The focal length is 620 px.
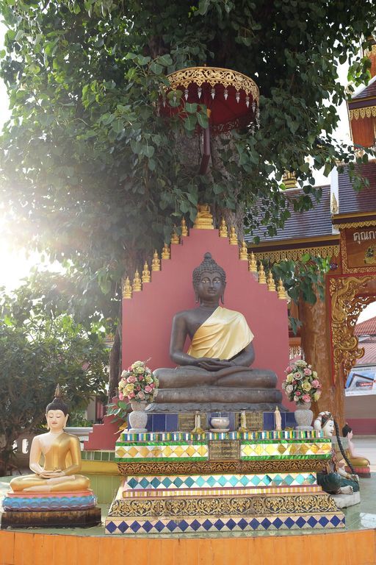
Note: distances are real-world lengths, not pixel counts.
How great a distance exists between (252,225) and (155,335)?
3.36 meters

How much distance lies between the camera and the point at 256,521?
497 cm

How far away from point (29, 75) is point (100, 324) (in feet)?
12.9

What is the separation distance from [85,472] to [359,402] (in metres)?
16.7

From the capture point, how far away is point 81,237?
764 cm

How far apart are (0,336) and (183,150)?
507 centimetres

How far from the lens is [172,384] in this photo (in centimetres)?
602

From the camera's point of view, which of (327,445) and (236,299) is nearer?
(327,445)

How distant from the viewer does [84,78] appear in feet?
26.0

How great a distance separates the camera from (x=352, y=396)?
2162 cm

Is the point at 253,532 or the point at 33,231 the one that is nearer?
the point at 253,532

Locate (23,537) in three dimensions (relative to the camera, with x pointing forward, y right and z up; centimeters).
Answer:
(475, -125, -194)

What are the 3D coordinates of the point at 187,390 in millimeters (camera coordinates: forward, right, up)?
(5961, -4, -1028)

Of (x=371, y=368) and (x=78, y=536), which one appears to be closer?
(x=78, y=536)

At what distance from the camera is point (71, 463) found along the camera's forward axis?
17.3 feet

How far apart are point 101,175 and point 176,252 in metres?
1.29

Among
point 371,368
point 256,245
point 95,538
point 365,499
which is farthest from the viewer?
point 371,368

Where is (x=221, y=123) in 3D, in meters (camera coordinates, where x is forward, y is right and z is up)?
(8.16, 0.44, 2.08)

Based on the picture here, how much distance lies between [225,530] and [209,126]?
5047 mm

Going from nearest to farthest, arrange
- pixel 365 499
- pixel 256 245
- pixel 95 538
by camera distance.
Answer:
pixel 95 538
pixel 365 499
pixel 256 245

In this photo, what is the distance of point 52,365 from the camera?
36.9 feet

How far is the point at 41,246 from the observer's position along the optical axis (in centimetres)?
794

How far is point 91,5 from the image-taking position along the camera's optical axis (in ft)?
22.7
